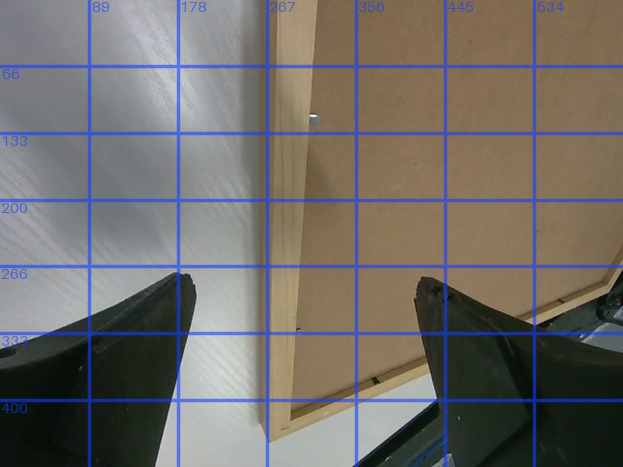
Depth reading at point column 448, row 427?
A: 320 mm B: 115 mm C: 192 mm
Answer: B
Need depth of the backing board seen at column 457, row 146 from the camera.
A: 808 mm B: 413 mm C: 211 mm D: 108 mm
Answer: C
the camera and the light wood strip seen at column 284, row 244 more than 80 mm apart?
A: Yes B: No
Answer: A
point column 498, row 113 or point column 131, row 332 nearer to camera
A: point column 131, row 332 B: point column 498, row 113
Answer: A
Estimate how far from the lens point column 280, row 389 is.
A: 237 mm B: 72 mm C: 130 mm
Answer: A
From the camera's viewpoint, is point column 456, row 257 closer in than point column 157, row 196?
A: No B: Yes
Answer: A
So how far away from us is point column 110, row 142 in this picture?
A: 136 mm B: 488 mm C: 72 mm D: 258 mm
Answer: A
